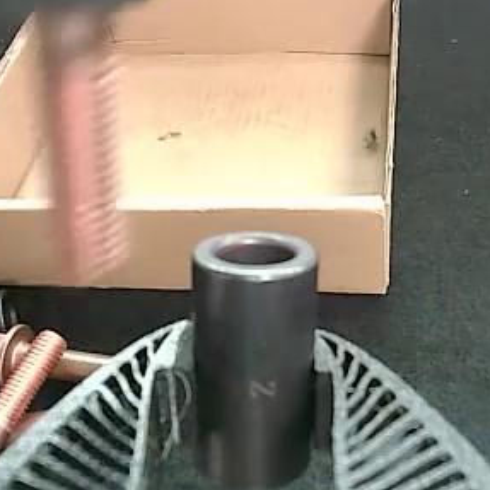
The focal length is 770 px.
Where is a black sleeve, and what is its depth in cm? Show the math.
Pixel: (251, 354)
Edges: (246, 487), (259, 233)
Span in the image = sqrt((259 - 246)**2 + (487 - 233)**2) = 254 px
Actual span ~ 4.0 cm
Distance = focal length * actual span / span in the image = 770 * 4.0 / 254 = 12.1 cm
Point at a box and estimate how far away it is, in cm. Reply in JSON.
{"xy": [161, 222], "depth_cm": 25.3}
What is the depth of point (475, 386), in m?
0.239
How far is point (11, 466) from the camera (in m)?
0.093
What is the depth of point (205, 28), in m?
0.382
